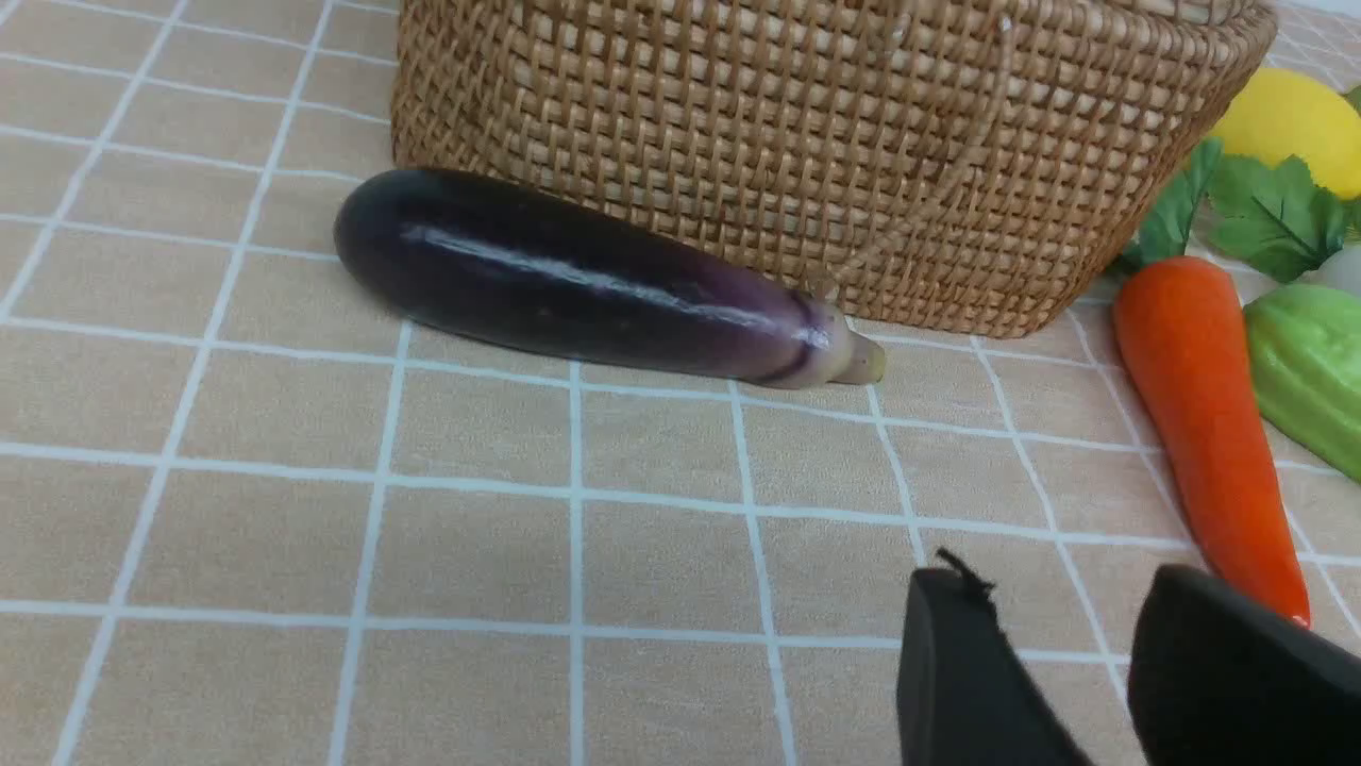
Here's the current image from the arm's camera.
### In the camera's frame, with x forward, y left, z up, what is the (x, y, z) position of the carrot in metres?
[0.339, -0.172, 0.028]

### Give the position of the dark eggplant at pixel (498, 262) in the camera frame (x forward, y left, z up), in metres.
[0.256, 0.051, 0.035]

